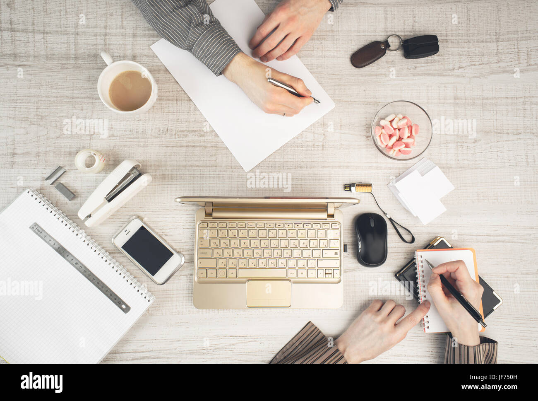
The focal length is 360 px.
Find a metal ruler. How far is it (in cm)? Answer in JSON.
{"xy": [80, 268], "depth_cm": 61.5}
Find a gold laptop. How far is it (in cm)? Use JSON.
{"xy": [269, 251], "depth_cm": 62.2}
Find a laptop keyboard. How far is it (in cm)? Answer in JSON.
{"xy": [268, 250], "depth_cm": 62.2}
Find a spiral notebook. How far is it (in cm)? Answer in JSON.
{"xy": [424, 278], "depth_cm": 63.9}
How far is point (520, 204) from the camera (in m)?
0.66
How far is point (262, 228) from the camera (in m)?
0.62
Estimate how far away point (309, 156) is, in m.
0.66
